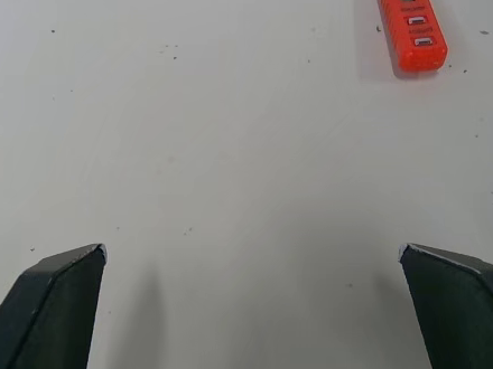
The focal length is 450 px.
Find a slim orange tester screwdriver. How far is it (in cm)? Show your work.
Location: (416, 35)
Edge pixels: (388, 24), (433, 10)
Size in the image = sqrt((433 - 388)**2 + (24 - 10)**2) = 47 px
True size ~ 1.8 cm
Depth = focal length * true size / size in the image = 450 * 1.8 / 47 = 17.2 cm
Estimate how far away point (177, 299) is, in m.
0.133
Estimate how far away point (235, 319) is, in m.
0.128
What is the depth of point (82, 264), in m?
0.087
